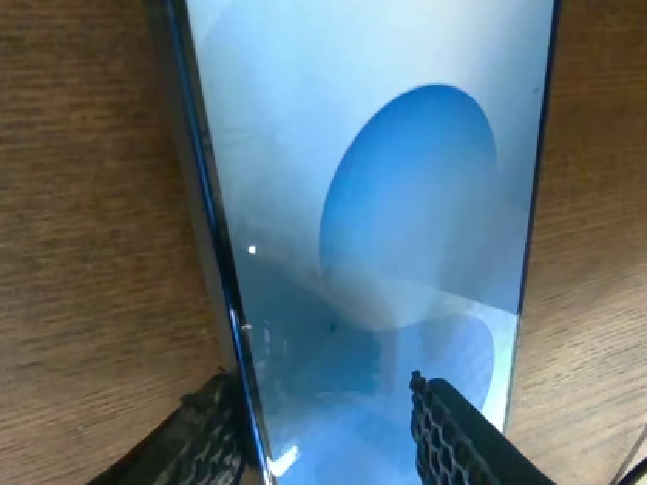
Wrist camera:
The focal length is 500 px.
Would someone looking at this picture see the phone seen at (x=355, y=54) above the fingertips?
Yes.
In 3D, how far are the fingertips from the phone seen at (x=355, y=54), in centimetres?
6.3 centimetres.
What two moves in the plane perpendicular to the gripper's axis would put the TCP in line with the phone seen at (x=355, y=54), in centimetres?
0.3 centimetres right, 6.2 centimetres up.
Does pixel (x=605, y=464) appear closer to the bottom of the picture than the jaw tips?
Yes.
